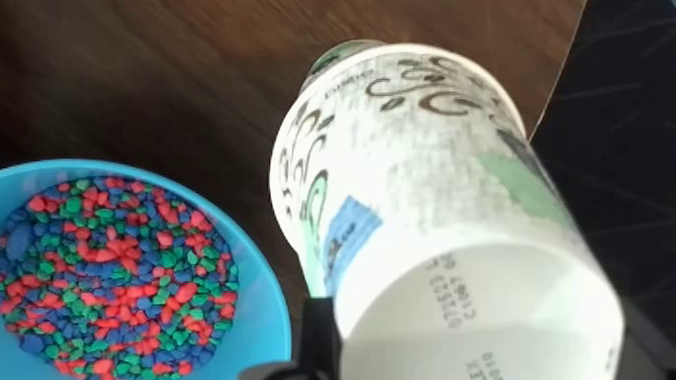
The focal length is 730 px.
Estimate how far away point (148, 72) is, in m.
0.34
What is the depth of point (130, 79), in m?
0.34
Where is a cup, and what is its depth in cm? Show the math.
Pixel: (421, 211)
Edge pixels: (334, 309), (556, 191)
Span in pixels = √((556 - 334)² + (309 - 191)²) = 251 px
Actual span ≈ 5.6 cm
Distance from the camera = focal length × actual span / span in pixels = 730 × 5.6 / 251 = 16.3 cm
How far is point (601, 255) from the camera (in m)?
1.60
